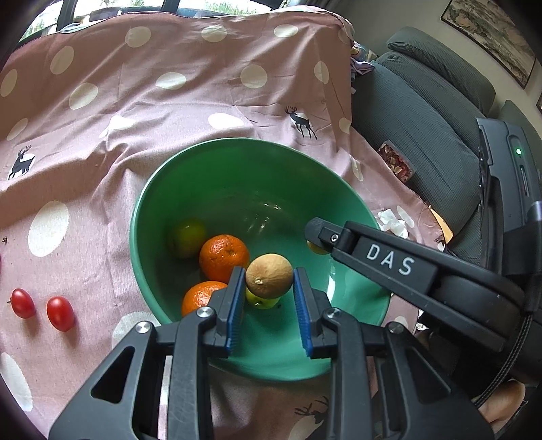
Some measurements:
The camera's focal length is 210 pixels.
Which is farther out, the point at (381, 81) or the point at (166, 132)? The point at (381, 81) is more distant.
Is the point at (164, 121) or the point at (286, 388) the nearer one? The point at (286, 388) sits closer.
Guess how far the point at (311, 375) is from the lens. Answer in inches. Looks like 3.2 inches.
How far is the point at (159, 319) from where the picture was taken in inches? The depth is 3.1 inches.
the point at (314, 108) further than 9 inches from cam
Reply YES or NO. YES.
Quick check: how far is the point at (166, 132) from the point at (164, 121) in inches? Estimated: 1.3 inches.
